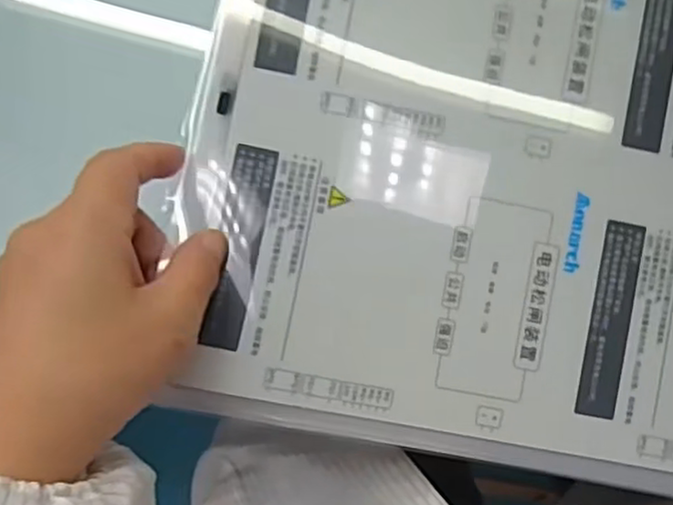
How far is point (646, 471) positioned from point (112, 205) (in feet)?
0.843

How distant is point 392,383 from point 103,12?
0.420 m

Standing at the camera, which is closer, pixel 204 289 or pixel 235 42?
pixel 204 289

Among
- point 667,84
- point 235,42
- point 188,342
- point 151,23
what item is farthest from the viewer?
point 151,23

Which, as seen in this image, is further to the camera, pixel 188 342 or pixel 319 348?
pixel 319 348

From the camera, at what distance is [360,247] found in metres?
0.339

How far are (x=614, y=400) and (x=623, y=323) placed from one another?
38mm

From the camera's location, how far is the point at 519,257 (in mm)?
324

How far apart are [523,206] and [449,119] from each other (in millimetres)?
55

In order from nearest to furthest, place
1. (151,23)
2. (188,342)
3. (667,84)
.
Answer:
(188,342)
(667,84)
(151,23)

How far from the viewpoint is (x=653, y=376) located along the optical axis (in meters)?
0.302

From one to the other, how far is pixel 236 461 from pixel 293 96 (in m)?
0.233

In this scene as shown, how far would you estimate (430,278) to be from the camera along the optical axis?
330 millimetres

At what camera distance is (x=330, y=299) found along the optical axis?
33.7cm

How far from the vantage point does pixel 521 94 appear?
1.110 ft

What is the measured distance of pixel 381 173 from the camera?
0.342 m

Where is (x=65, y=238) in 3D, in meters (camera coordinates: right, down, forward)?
(-0.093, -0.002, 0.281)

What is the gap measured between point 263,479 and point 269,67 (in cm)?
23.7

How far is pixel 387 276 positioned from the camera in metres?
0.335

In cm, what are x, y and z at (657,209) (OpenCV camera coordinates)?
(15.7, -2.3, 31.7)

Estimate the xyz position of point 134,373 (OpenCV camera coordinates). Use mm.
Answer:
(-73, 47, 278)

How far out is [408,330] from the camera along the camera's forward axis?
32.7 cm
